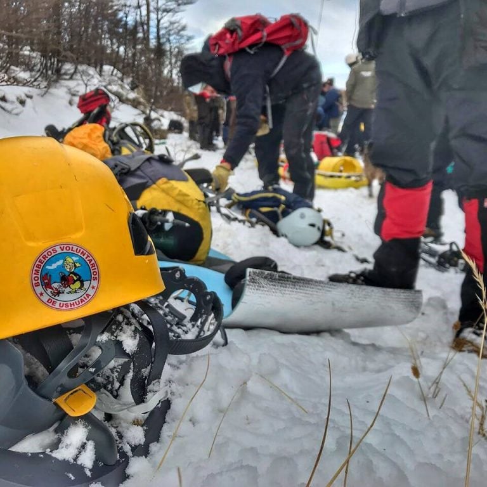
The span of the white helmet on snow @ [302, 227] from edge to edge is 0.2 m.
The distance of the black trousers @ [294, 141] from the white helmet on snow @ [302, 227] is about 0.6 m.
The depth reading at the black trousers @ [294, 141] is 3.5 m.
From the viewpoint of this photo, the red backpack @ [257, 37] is 3.1 m away.
